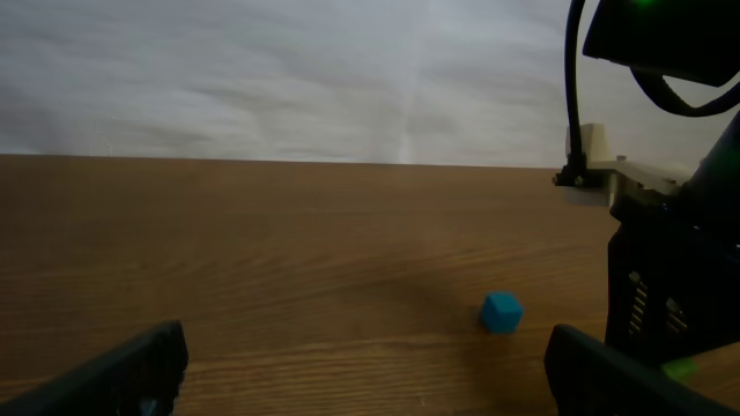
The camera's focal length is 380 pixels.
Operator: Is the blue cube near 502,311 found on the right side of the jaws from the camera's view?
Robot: yes
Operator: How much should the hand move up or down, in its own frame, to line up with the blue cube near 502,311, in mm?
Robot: 164 millimeters down
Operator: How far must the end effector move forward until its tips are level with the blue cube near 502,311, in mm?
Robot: 203 millimeters
